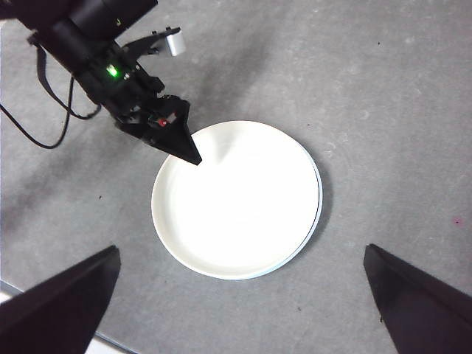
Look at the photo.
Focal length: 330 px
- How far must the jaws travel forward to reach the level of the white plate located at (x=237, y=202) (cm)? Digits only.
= 28.4
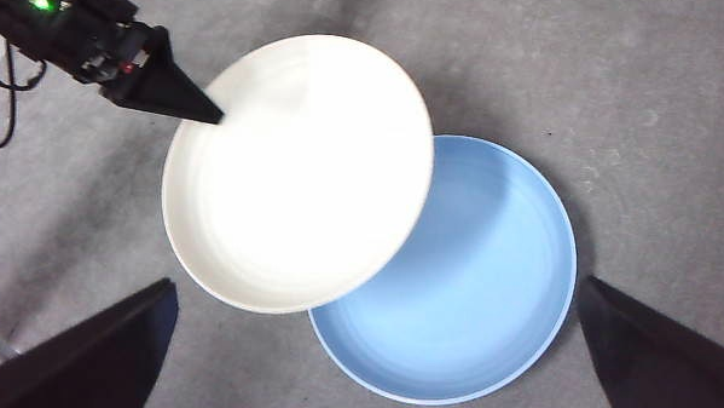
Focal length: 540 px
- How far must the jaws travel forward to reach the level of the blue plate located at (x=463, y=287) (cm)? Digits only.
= 23.6
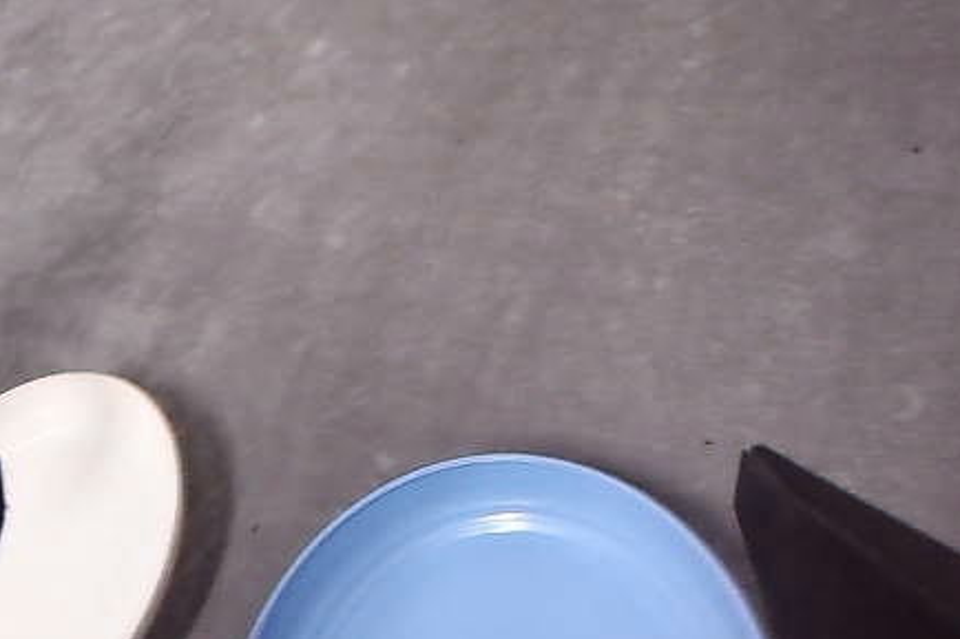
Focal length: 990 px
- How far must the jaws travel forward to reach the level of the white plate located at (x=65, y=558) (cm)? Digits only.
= 29.4
